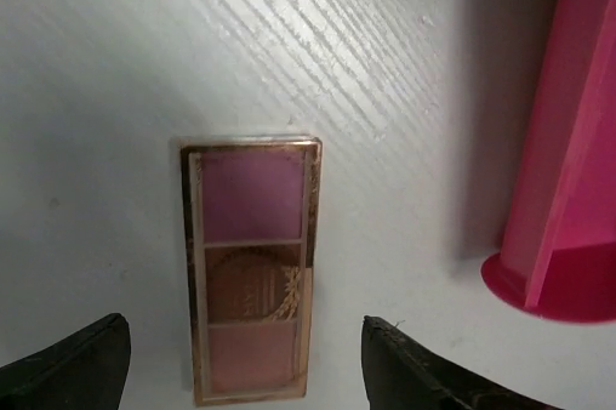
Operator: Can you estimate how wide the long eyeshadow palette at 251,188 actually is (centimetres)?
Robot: 4.5 cm
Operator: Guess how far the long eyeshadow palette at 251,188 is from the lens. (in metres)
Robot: 0.158 m
